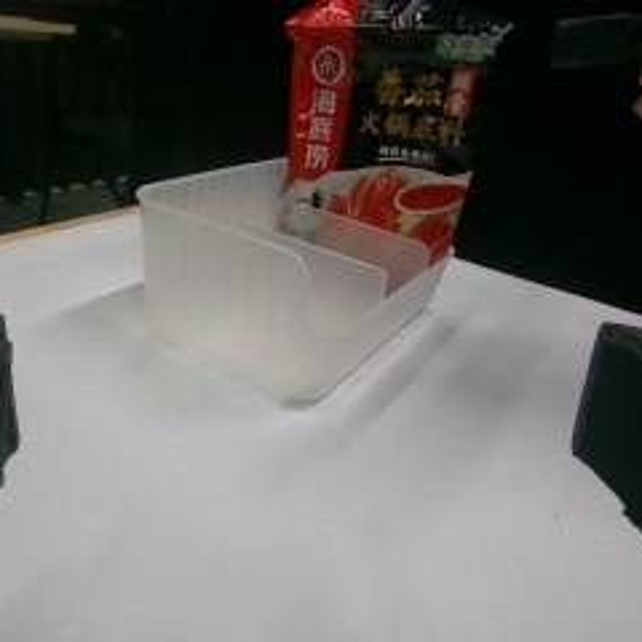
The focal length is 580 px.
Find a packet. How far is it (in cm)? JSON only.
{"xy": [391, 57], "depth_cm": 41.0}
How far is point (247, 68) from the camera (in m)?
1.469
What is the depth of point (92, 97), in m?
2.409
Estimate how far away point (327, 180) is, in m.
0.457
